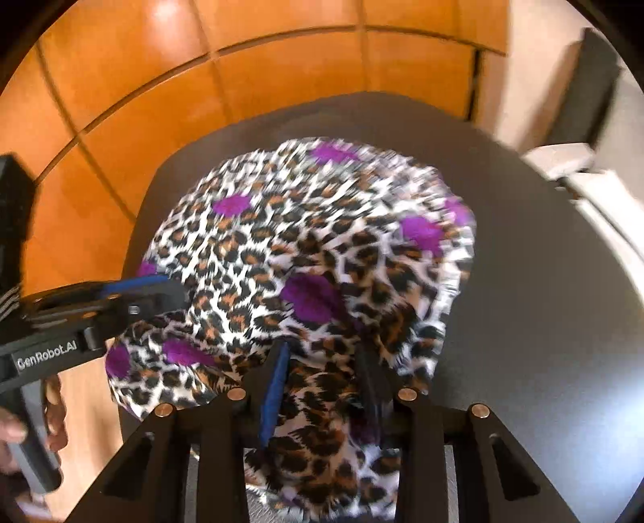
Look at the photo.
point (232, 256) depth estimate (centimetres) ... 16.8
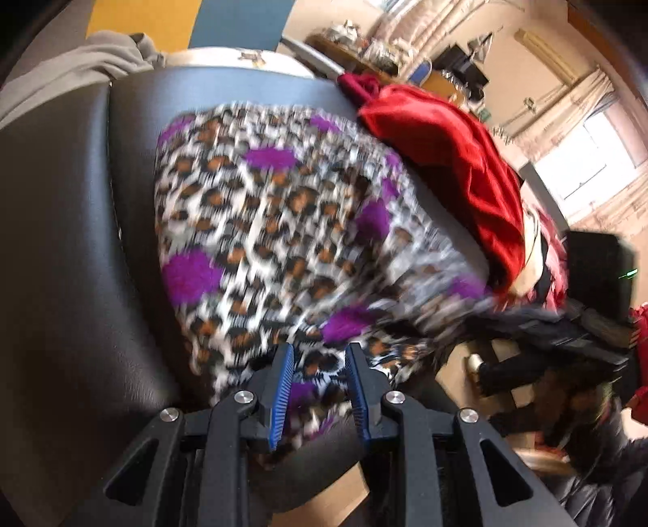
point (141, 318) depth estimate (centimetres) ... 12.3
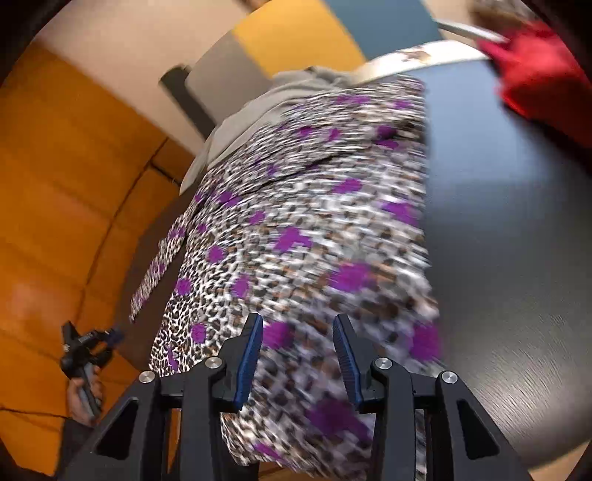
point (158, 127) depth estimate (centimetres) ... 114.2
